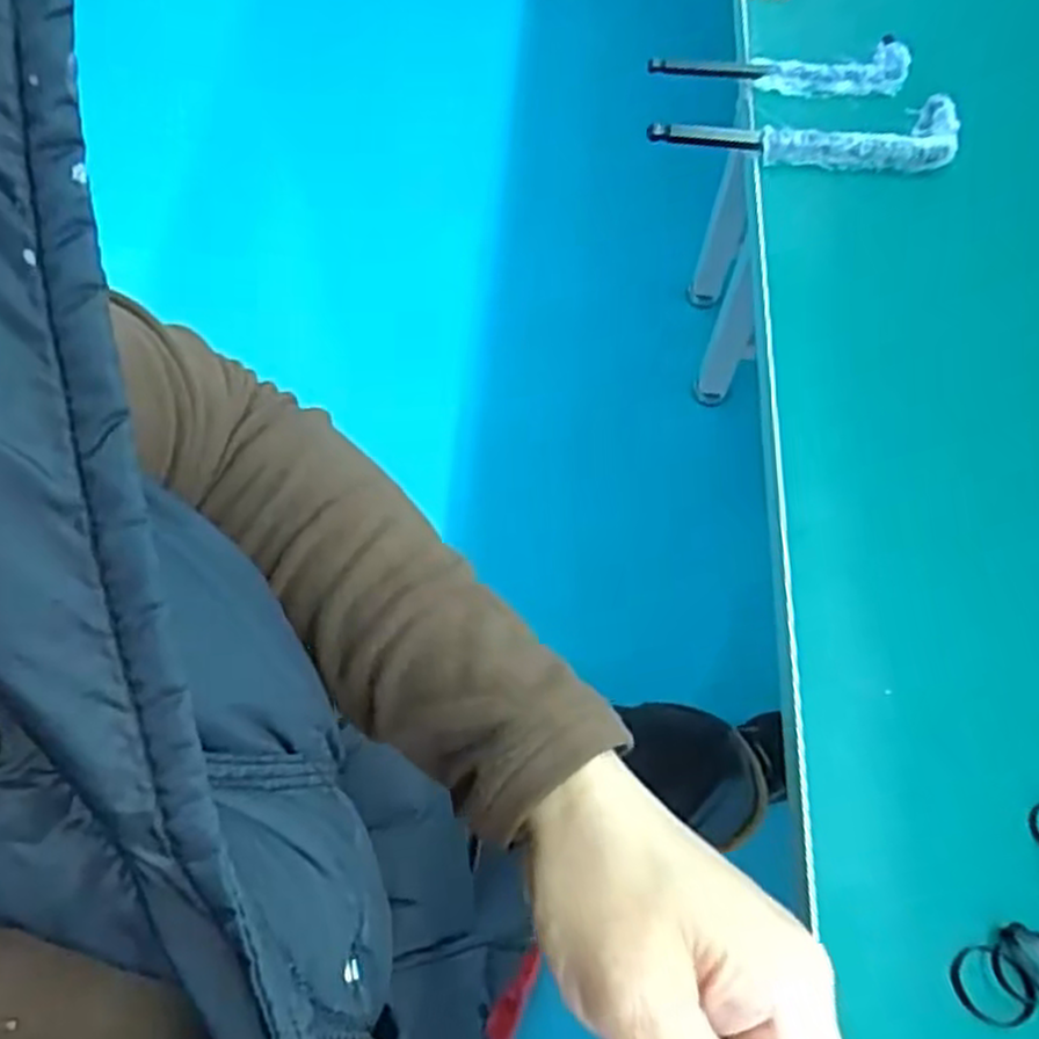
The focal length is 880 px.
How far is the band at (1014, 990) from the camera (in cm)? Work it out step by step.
Opposite edges: (957, 953), (1026, 1023)
Actual span parallel to the image plane ≈ 3.5 cm
Apparent span = √((1026 - 957)² + (1023 - 953)²) = 98 px
Depth = focal length · actual span / apparent span = 880 · 3.5 / 98 = 31.4 cm
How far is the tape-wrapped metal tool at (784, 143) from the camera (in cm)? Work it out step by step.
Opposite edges: (650, 141), (955, 107)
Actual span parallel to the image plane ≈ 17.9 cm
Apparent span = √((955 - 650)² + (141 - 107)²) = 307 px
Depth = focal length · actual span / apparent span = 880 · 17.9 / 307 = 51.3 cm
